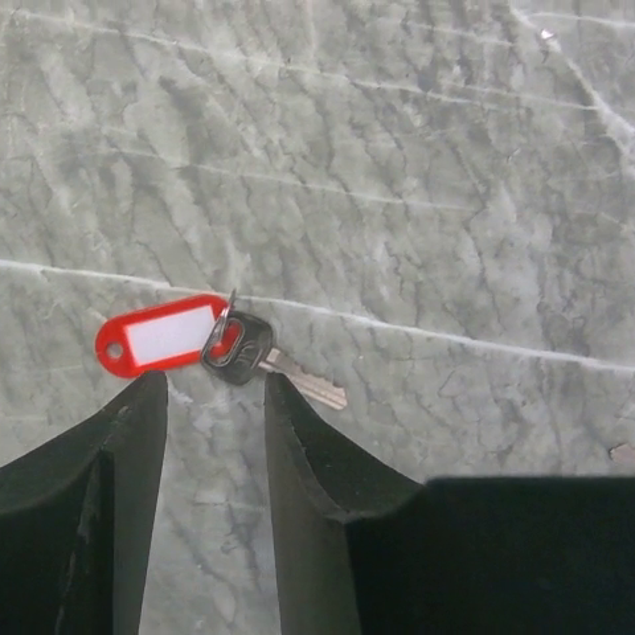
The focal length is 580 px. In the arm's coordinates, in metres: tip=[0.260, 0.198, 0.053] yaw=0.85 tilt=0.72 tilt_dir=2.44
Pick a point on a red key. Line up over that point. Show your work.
Red key: pixel (159, 336)
Where the gripper would land: (220, 349)
Offset right in the picture ~ -0.021 m
Offset up in the picture ~ 0.004 m
Picture right, in the arm's axes = (cos(yaw), sin(yaw)) = (cos(0.85), sin(0.85)) = (0.660, 0.751)
Picture up, in the arm's axes = (-sin(yaw), cos(yaw)) = (-0.751, 0.660)
Move = offset right * picture right + offset up * picture up = -0.021 * (0.660, 0.751) + 0.004 * (-0.751, 0.660) = (-0.017, -0.013) m
New position = tip + move = (0.260, 0.198) + (-0.017, -0.013) = (0.243, 0.185) m
Distance to move = sqrt((-0.017)**2 + (-0.013)**2) = 0.021 m
Already lined up (within 0.02 m)? 0.021 >= 0.02, so no
